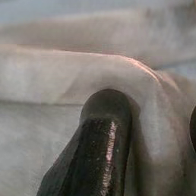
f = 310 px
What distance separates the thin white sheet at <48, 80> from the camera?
11.7 centimetres

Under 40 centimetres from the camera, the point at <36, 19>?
Yes

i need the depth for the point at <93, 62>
11.5 centimetres

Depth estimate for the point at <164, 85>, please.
11.3 centimetres

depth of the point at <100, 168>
6.5 centimetres

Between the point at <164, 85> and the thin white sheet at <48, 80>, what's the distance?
4.3 centimetres

